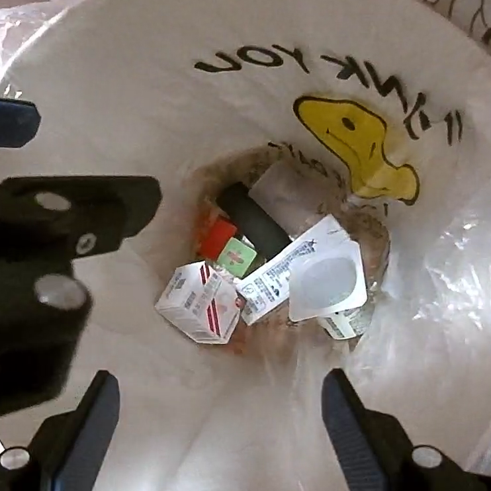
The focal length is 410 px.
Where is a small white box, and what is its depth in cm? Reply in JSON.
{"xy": [198, 302], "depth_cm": 32.3}
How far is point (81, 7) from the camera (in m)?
0.141
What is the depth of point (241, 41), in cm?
18.1
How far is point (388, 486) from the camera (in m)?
0.069
